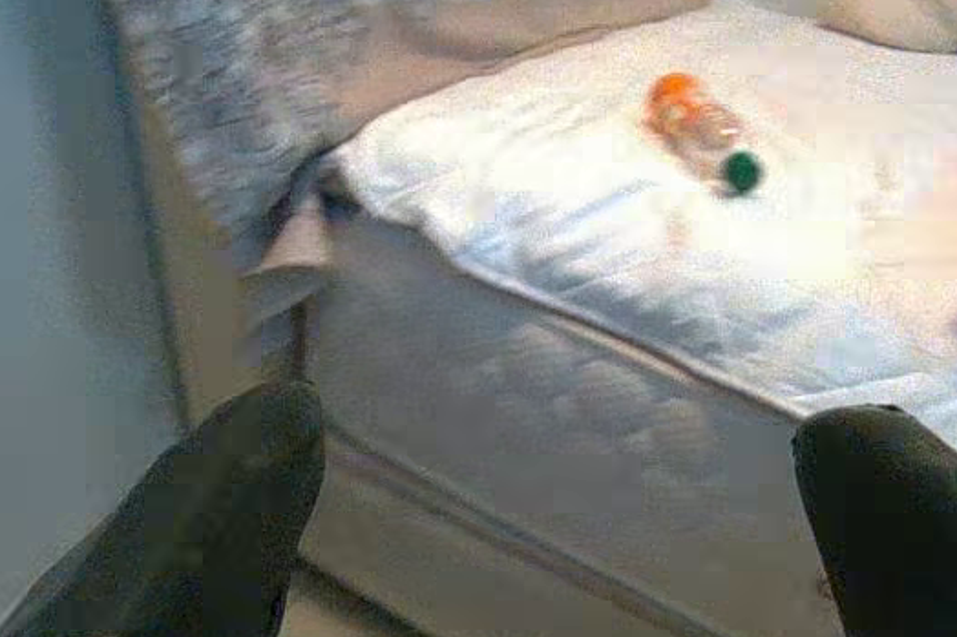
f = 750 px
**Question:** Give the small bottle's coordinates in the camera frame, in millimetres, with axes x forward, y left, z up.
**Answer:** [659, -176, 213]

